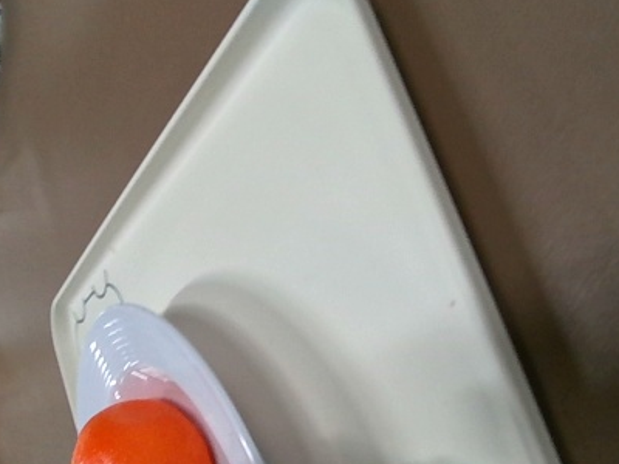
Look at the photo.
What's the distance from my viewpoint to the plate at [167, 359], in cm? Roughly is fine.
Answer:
26 cm.
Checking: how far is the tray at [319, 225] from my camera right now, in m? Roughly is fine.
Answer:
0.21 m.
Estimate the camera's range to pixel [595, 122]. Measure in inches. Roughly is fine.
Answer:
5 in.
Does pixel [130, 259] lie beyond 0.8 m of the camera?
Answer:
No.
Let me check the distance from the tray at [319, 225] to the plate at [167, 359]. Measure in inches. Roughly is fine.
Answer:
4 in.
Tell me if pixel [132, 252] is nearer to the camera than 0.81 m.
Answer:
Yes.
